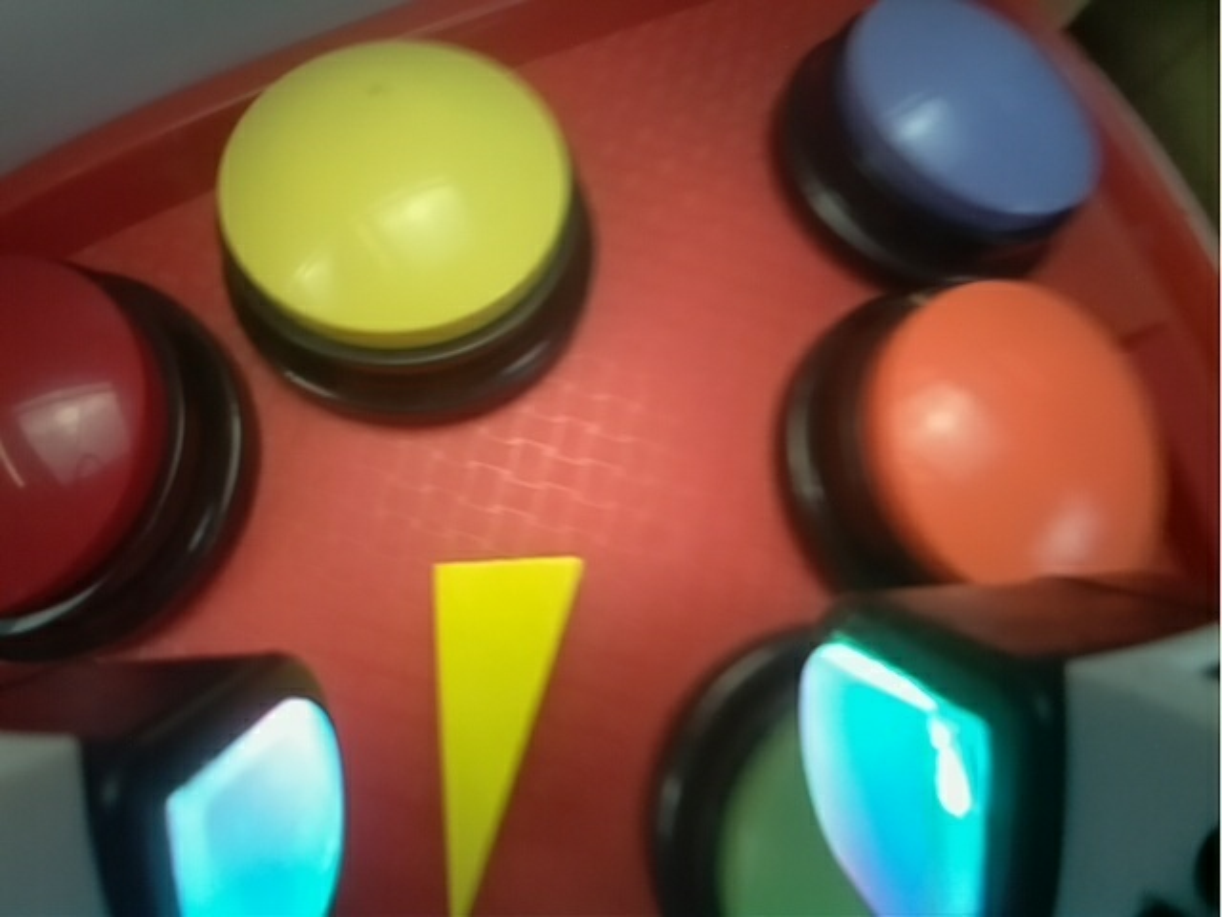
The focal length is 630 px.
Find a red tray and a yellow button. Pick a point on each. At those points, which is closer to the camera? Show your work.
Red tray: at (631, 467), depth ≈ 14.9 cm
Yellow button: at (396, 180), depth ≈ 12.0 cm
Comparison: 12.0 < 14.9
Closer to the camera: yellow button
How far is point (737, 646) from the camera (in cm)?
14.2
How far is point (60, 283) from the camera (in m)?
0.114
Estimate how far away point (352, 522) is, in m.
0.139
